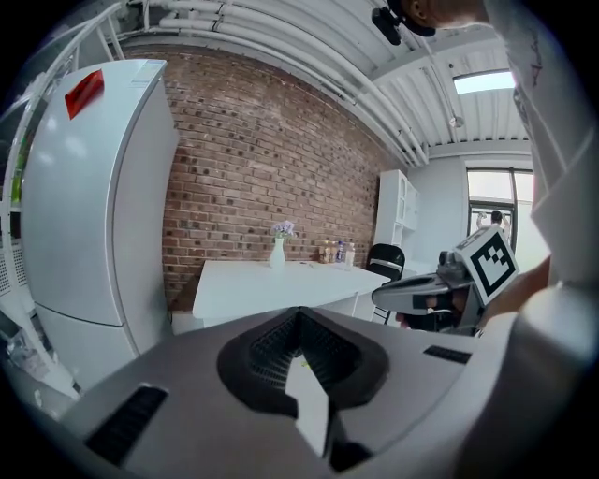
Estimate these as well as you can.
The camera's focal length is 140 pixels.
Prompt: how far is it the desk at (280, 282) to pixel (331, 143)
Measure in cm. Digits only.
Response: 138.9

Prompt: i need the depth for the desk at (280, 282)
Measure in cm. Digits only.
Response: 72.2

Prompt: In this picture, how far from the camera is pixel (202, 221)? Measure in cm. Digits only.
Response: 80.7

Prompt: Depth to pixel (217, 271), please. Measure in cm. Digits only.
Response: 70.5

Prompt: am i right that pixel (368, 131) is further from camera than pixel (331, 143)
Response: yes

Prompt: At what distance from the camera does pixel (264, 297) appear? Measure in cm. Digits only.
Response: 54.3

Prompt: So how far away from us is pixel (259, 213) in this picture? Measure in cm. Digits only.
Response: 100.2

